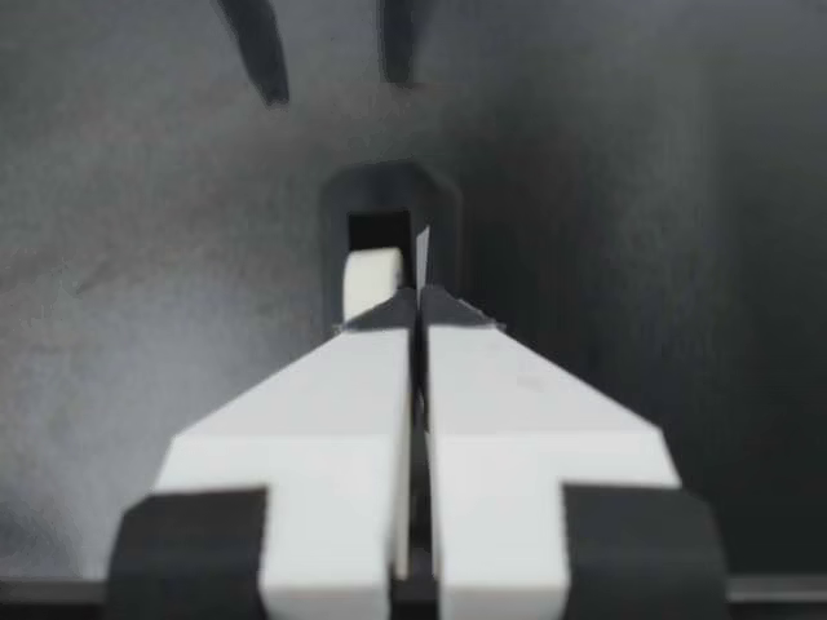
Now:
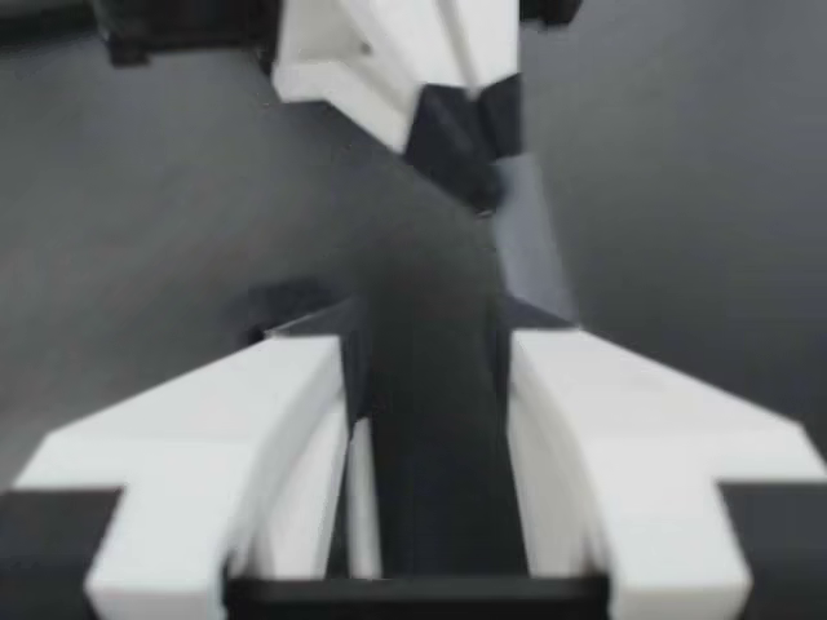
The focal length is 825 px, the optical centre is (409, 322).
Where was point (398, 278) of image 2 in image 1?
[499, 165]
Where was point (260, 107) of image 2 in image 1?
out of view
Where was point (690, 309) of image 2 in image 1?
[825, 215]
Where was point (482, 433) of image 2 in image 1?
[580, 342]
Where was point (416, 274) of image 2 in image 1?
[519, 161]
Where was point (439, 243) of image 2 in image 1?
[546, 127]
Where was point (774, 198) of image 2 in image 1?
out of view
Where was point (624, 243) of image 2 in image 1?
[756, 134]
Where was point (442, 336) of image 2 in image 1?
[543, 233]
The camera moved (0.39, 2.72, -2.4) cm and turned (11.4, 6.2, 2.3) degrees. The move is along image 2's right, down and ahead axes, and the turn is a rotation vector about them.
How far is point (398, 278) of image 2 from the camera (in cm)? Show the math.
Match in image 1: (499, 165)
Lens distortion: small
Without the rotation = (499, 165) rotated by (-11.4, -6.2, -2.3) degrees = (405, 330)
Disparity in y = 330 - 278 = 52 px
Pixels from centre = 330 - 322 = 8 px
Depth = (focal length · move down - pixels from centre · move ahead) / disparity = (825 · 2.72 - 8 · (-2.4)) / 52 = (2244 - (-19.2)) / 52 = 2263.2 / 52 = 43.5 cm
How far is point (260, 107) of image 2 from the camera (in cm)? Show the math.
Match in image 1: out of view, so can't triangulate
Depth ≈ 51.4 cm
